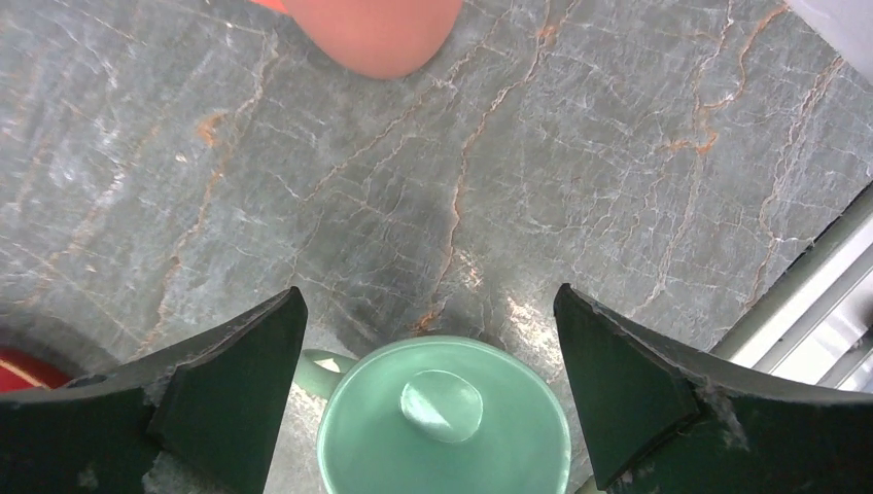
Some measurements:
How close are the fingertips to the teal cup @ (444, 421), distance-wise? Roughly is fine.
10 centimetres
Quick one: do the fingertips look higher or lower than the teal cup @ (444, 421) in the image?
higher
